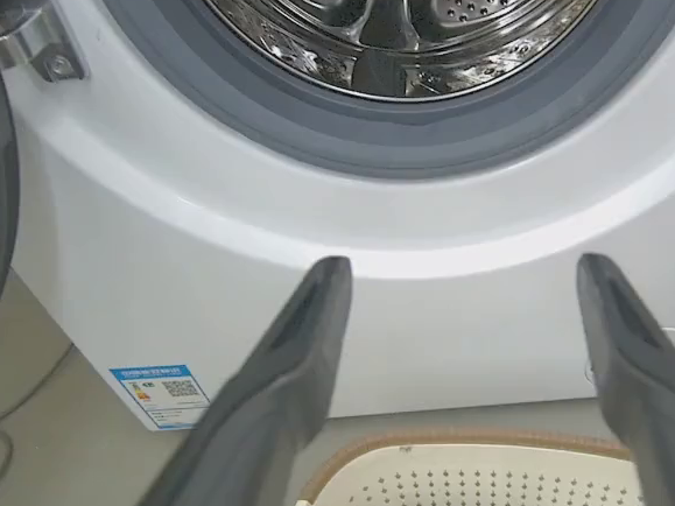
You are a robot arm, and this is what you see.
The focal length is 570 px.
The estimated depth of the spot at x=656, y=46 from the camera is 30.7 cm.
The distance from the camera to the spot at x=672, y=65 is 31.5 cm.
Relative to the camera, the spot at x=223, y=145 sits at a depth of 40.1 cm.
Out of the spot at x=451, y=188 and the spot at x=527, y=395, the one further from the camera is the spot at x=527, y=395.
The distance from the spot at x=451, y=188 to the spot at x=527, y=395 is 26.7 cm.
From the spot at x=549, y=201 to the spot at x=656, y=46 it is 13.0 cm.
